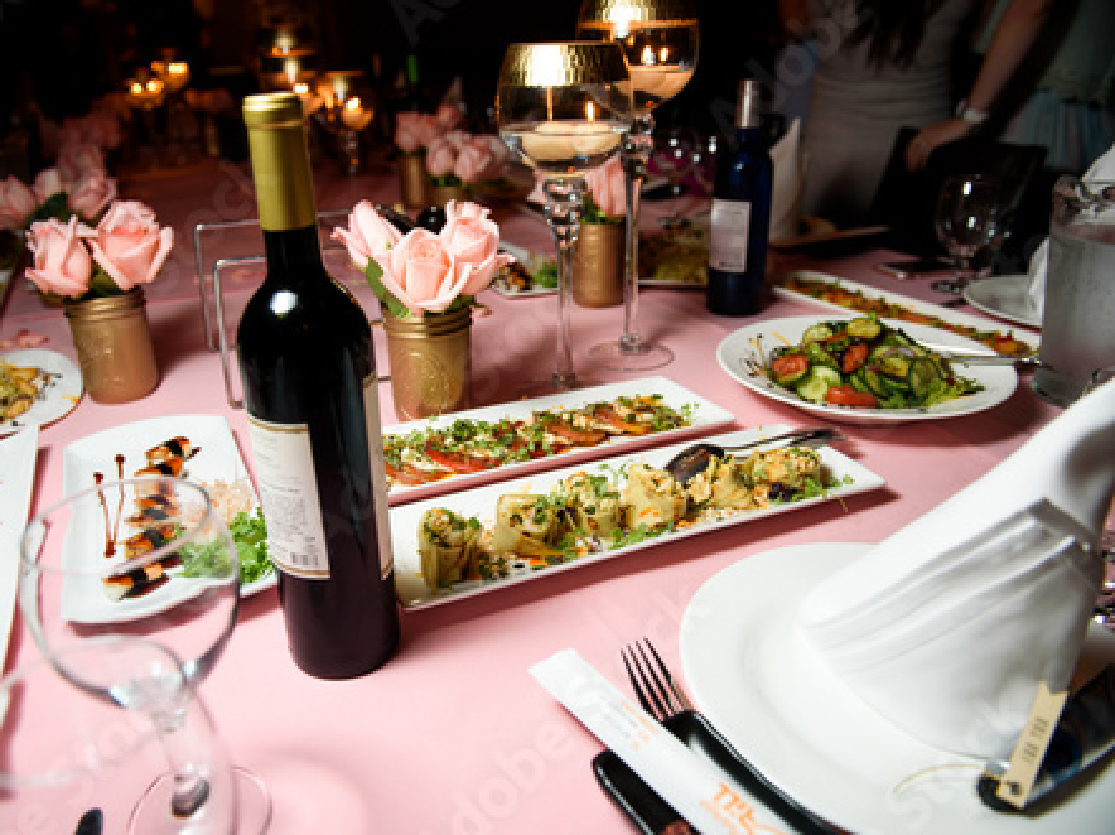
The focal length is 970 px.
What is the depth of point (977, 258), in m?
1.13
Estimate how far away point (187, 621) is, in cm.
43.4
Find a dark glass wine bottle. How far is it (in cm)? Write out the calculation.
Pixel: (314, 422)
Opposite edges: (268, 94), (349, 674)
Span in pixels = sqrt((349 - 268)^2 + (674 - 94)^2) = 586 px
Physical span ≈ 29.9 cm
Distance = focal length * physical span / span in pixels = 970 * 29.9 / 586 = 49.5 cm
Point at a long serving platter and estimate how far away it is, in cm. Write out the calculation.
Pixel: (548, 480)
Opposite edges: (397, 556), (876, 475)
Span in pixels = sqrt((876 - 397)^2 + (556 - 475)^2) = 486 px
Physical span ≈ 33.4 cm
Distance = focal length * physical span / span in pixels = 970 * 33.4 / 486 = 66.7 cm
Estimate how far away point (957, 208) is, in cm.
106.2
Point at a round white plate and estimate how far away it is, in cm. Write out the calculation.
Pixel: (790, 334)
Opposite edges: (717, 354), (1017, 387)
Span in pixels = sqrt((1017 - 717)^2 + (387 - 354)^2) = 302 px
Physical span ≈ 27.3 cm
Distance = focal length * physical span / span in pixels = 970 * 27.3 / 302 = 87.7 cm
